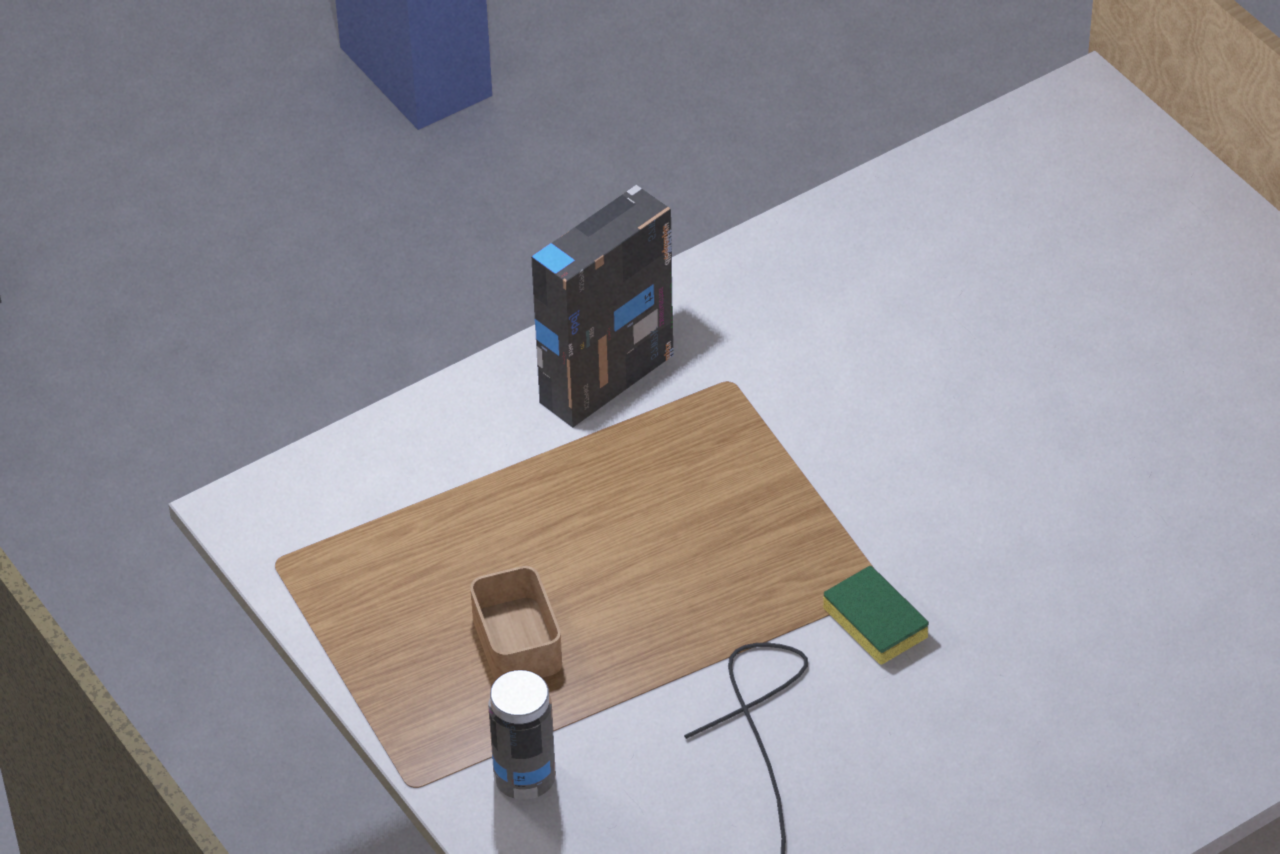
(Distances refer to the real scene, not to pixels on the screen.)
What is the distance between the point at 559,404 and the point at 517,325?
139.7cm

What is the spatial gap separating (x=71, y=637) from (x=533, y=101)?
4.121 ft

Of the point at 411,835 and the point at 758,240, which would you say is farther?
the point at 411,835

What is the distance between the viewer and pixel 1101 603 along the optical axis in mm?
4110

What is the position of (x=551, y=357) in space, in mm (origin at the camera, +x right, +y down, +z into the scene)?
(-99, -78, 4245)

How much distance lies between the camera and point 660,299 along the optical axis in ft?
14.065

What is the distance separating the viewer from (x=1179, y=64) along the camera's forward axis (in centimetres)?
456.5

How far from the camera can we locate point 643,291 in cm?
425.2

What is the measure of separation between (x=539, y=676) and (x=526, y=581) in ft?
0.375

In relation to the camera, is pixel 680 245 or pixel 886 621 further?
pixel 680 245

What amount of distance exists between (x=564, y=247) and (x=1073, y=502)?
631mm

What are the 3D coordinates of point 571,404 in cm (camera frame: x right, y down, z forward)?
(-7.7, -2.5, 427.0)

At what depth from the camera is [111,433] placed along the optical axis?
5.545 metres

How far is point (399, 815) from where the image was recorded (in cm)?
506.4

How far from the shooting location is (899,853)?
3.889m

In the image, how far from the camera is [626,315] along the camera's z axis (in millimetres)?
4253
